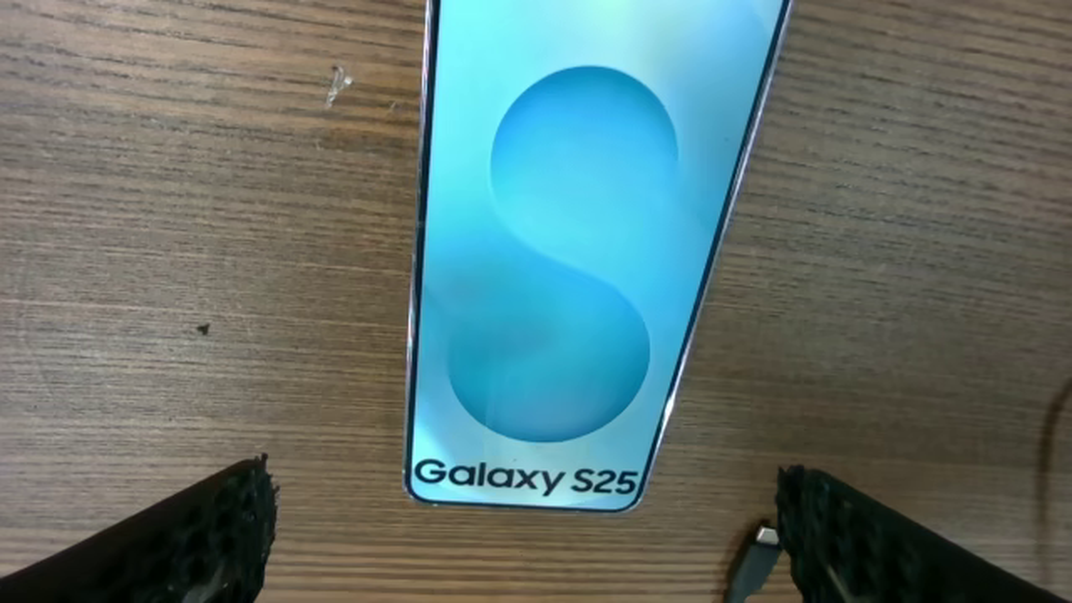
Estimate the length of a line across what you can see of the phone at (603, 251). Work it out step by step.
Physical size ≈ 7.0 cm
Edges: (416, 240), (713, 258)
Size in the image = √((713 − 416)² + (258 − 240)²) = 298 px
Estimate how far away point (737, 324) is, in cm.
14.9
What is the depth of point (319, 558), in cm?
17.0
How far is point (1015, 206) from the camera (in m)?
0.143
